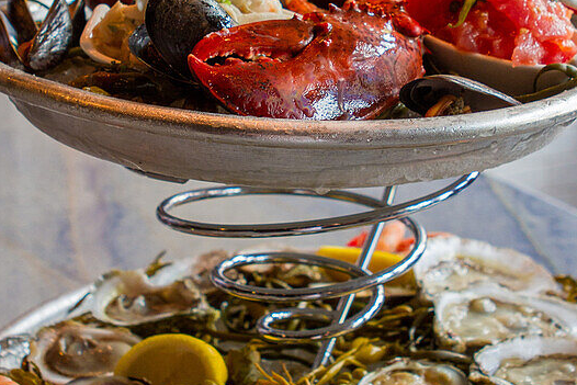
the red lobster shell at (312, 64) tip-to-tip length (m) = 0.11
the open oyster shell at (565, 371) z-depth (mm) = 930
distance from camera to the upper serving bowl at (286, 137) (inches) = 28
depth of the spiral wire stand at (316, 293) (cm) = 86
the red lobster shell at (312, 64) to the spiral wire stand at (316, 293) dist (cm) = 15
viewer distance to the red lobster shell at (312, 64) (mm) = 769
